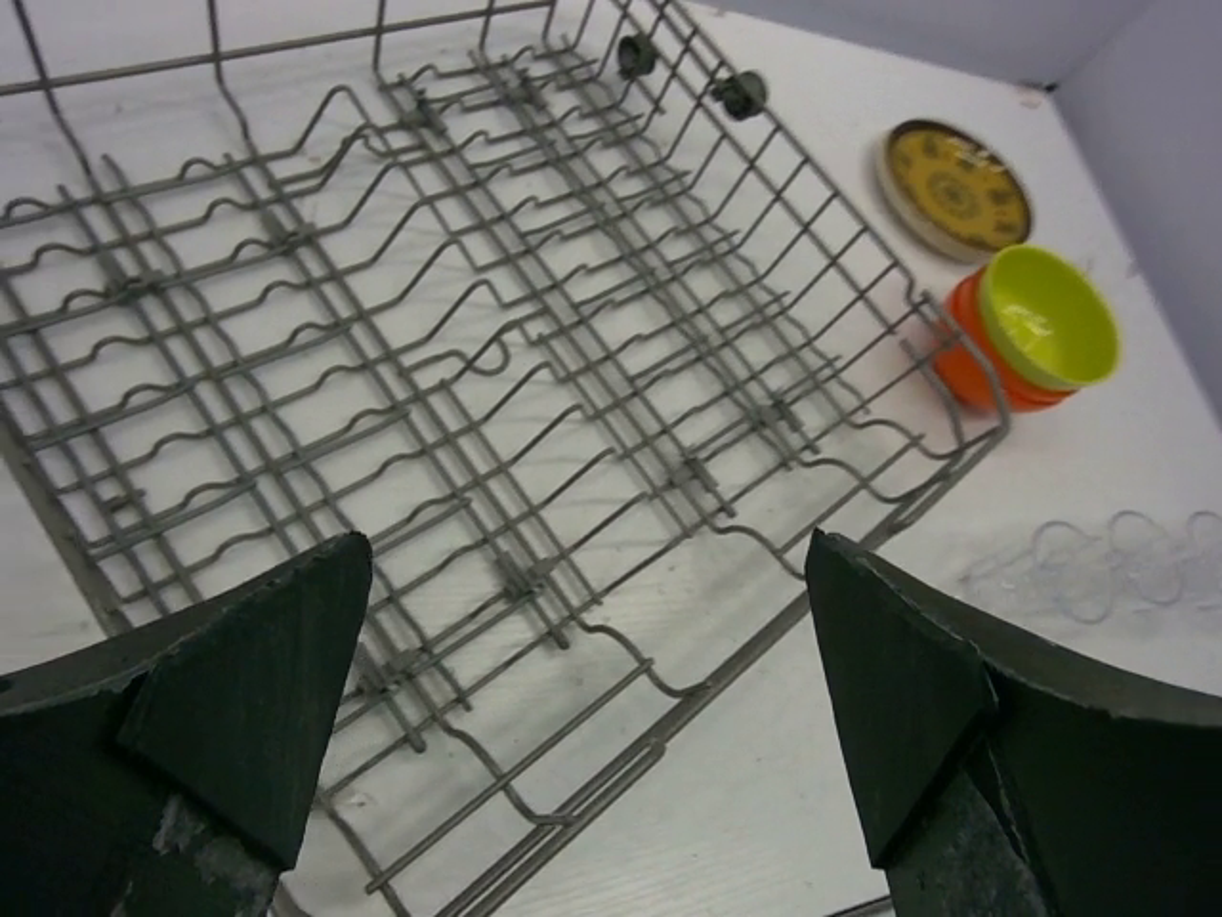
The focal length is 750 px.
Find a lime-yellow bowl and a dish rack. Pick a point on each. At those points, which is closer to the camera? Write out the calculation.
Lime-yellow bowl: pixel (1051, 323), depth ≈ 55.3 cm
Dish rack: pixel (506, 300), depth ≈ 45.2 cm
Depths: 45.2 < 55.3
Closer to the camera: dish rack
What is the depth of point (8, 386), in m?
0.33
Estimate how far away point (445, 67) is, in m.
0.51
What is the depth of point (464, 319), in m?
0.44
